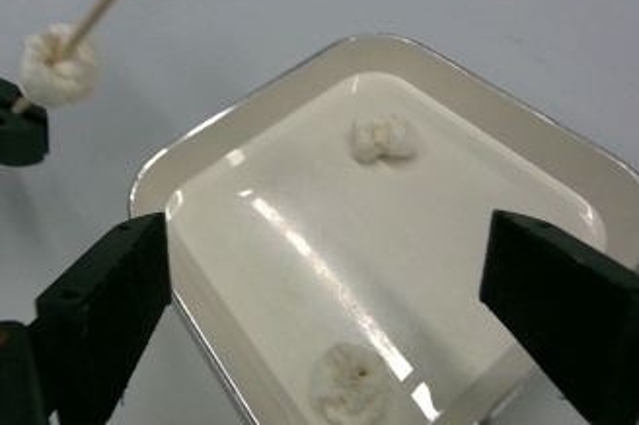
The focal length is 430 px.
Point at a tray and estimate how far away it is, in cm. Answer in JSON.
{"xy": [326, 244], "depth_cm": 16.5}
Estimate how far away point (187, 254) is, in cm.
17.3
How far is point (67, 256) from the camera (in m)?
0.183
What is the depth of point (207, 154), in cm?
19.3
